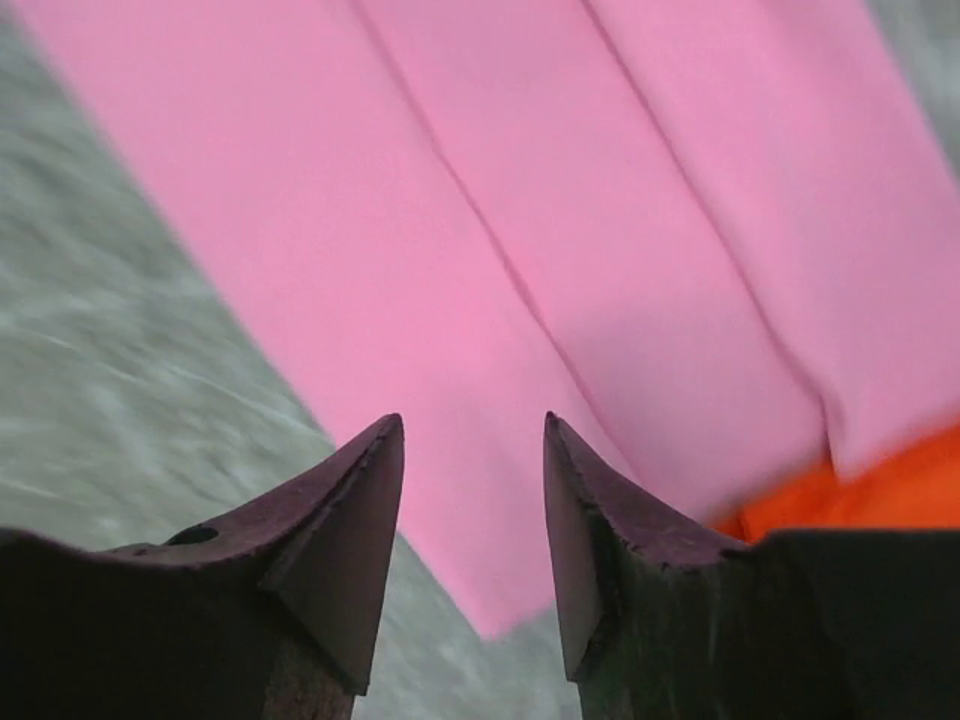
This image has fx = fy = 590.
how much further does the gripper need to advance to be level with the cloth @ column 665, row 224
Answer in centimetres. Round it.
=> 11 cm
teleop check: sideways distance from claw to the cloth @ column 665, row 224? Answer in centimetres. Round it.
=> right: 7 cm
